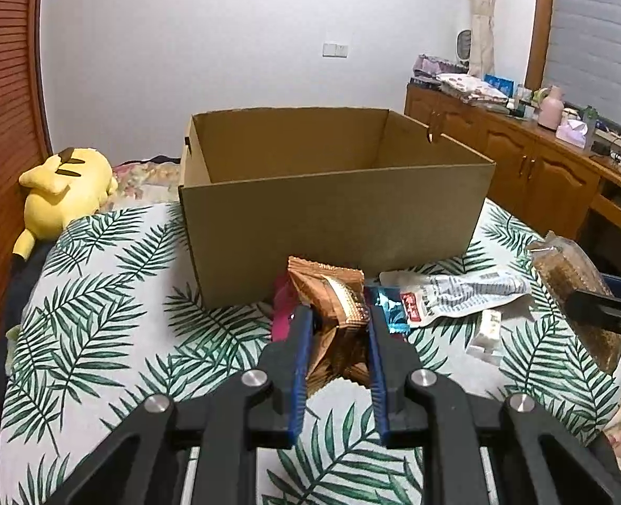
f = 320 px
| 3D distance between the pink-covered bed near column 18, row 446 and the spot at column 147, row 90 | no pink-covered bed in view |
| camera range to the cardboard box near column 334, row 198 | 25 centimeters |
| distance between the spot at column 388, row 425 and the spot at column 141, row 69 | 209 centimeters |
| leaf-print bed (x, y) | column 97, row 304 |
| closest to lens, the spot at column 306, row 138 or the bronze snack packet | the bronze snack packet |
